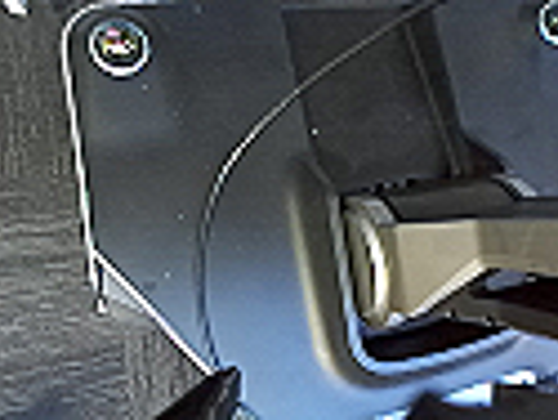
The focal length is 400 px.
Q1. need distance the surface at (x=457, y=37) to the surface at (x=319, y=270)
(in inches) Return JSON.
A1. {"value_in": 13.6}

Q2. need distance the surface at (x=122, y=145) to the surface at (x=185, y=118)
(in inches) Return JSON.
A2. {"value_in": 2.5}

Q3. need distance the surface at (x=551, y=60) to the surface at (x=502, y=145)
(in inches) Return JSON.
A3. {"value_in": 6.0}

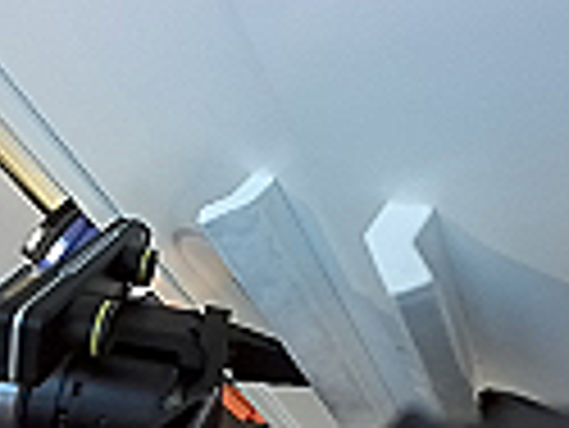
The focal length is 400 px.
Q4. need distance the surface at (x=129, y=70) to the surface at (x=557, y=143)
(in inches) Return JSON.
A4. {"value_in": 6.4}

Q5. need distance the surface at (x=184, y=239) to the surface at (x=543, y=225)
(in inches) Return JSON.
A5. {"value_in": 9.5}

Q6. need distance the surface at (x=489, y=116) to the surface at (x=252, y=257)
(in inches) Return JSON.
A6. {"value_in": 4.1}

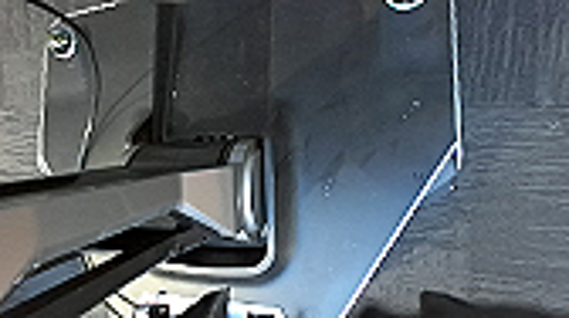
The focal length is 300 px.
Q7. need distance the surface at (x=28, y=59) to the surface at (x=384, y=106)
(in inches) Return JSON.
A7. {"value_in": 40.0}

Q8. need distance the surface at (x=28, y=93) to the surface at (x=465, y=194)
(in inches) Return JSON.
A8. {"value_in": 47.2}

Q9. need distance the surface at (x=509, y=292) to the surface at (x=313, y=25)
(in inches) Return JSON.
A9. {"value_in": 26.7}

